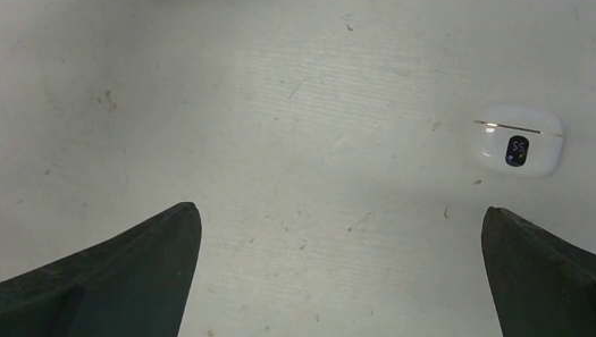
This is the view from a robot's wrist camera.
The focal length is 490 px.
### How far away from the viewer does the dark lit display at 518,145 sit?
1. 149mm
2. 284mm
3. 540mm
2.

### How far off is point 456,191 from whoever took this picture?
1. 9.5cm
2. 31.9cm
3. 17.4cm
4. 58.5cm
2.

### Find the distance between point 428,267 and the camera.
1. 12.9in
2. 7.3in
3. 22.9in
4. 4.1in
1.

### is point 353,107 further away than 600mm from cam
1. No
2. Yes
1.

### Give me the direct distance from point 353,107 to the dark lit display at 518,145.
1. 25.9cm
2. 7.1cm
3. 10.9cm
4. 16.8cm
3.

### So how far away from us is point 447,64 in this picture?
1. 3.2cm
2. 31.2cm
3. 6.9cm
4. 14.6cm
2.

